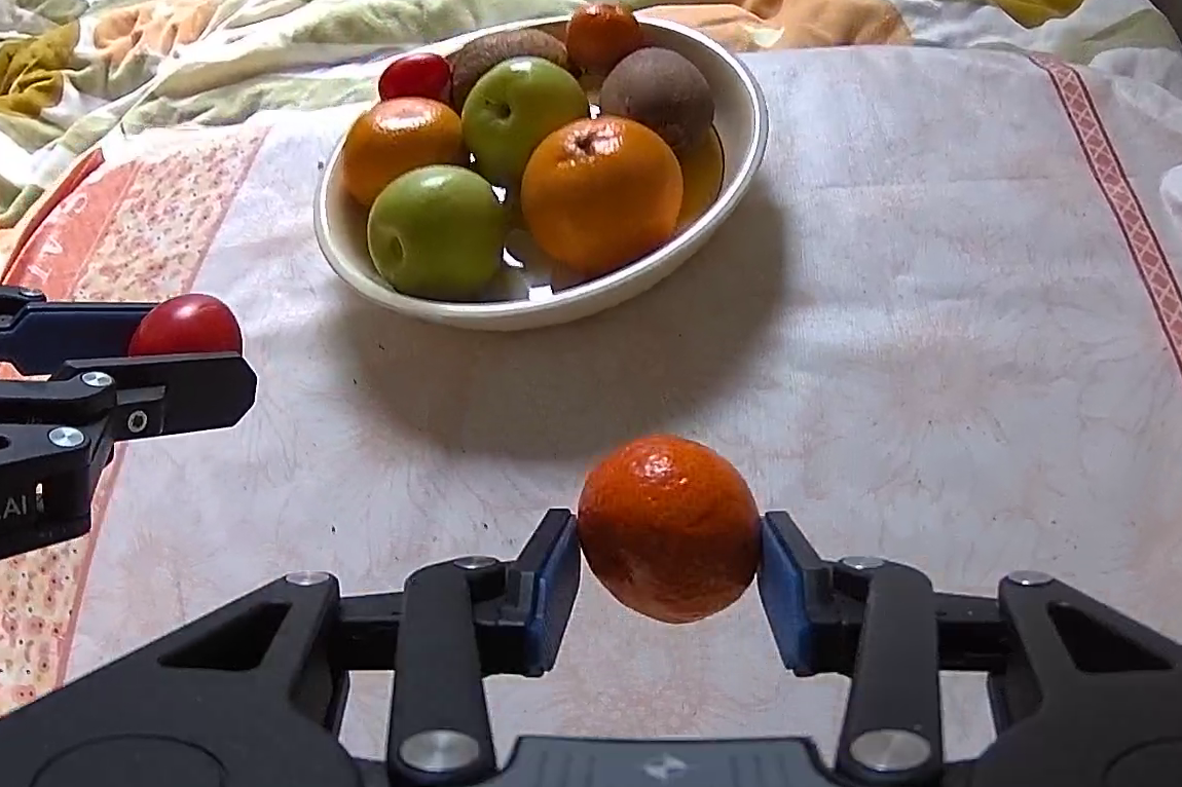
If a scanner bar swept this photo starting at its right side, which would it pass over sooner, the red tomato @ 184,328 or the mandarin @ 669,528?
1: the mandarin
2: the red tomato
1

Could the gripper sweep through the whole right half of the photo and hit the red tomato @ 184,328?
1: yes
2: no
2

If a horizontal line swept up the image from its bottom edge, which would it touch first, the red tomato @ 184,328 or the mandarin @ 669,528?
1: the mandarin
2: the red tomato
1

